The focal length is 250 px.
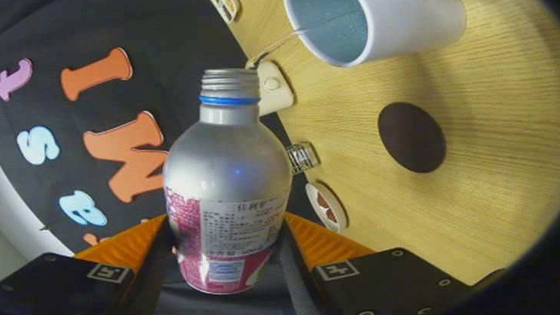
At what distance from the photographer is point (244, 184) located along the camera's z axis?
0.335 feet

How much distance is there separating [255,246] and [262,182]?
0.043 metres

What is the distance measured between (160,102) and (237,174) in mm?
725

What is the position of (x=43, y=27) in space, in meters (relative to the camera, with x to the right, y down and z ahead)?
(-0.771, -0.501, 0.440)

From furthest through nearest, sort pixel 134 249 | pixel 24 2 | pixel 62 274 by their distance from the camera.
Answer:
pixel 24 2 → pixel 134 249 → pixel 62 274

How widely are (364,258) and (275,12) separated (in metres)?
0.427

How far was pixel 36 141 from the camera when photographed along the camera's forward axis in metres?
0.599

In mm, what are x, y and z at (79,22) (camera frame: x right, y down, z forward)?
(-621, -497, 493)

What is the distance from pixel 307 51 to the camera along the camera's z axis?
371 mm

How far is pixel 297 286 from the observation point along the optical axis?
0.095m

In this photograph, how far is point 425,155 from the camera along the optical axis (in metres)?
0.276

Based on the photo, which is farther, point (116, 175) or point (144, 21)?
point (116, 175)

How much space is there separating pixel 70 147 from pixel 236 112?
0.896m

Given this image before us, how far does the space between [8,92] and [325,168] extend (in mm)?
1136

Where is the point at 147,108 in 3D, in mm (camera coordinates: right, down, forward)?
(-415, -175, 694)

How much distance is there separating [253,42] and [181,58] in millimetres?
292

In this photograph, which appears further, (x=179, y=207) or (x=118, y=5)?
(x=118, y=5)

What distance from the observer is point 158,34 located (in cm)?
61.0

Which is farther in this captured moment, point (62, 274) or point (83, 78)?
point (83, 78)

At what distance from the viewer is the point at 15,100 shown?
504mm

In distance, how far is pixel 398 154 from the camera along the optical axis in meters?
0.326

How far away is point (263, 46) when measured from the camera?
0.487m

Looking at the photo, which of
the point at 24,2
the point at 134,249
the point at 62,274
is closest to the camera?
the point at 62,274
